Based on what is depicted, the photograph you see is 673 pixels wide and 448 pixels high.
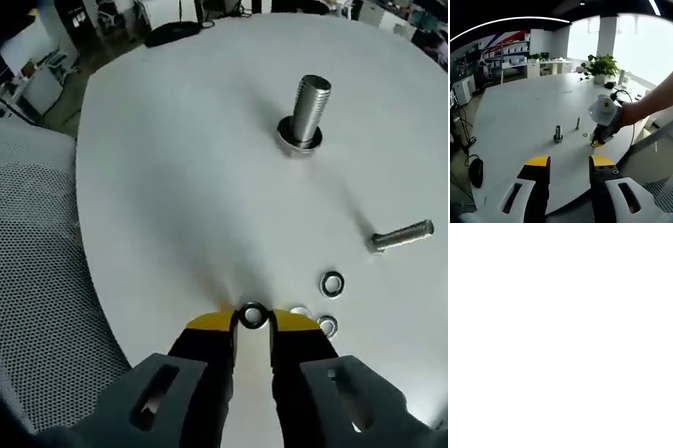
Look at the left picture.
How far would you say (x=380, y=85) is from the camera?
0.516 feet

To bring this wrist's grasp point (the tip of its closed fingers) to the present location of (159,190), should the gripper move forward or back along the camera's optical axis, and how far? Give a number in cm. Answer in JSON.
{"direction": "forward", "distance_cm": 2.1}

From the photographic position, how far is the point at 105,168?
16.3 cm

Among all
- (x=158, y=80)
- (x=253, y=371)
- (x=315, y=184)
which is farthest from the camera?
(x=158, y=80)

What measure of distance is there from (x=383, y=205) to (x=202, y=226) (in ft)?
0.48

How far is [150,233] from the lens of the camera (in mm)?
139

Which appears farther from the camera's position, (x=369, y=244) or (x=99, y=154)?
(x=99, y=154)

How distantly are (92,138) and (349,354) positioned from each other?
32.5 centimetres

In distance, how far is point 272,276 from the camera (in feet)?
0.40

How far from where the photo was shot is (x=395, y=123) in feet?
0.46

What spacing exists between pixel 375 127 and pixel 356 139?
0.04 meters

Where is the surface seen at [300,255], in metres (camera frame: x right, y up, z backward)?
(0.050, -0.021, -0.122)

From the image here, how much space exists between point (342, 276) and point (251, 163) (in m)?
0.11

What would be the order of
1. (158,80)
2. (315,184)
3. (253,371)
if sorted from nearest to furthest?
(253,371), (315,184), (158,80)

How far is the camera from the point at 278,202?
5.22 inches

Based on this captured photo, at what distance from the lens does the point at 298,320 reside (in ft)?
0.28

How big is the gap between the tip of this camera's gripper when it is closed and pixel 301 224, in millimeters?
61

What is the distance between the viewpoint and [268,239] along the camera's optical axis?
127 mm

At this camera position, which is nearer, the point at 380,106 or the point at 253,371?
the point at 253,371

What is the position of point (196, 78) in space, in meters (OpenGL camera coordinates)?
(-0.037, 0.165, -0.181)

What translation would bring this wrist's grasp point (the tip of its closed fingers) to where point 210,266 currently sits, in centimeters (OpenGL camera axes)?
(-3.5, 2.8, -0.3)

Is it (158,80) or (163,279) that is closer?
(163,279)

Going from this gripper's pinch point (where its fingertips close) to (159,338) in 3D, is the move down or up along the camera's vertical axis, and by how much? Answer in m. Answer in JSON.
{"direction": "down", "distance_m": 0.027}

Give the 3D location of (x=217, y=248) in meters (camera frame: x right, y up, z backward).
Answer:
(-0.005, -0.016, -0.130)

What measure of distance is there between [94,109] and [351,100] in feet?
1.07

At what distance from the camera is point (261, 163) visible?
142 mm

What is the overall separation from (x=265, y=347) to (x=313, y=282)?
5.4 cm
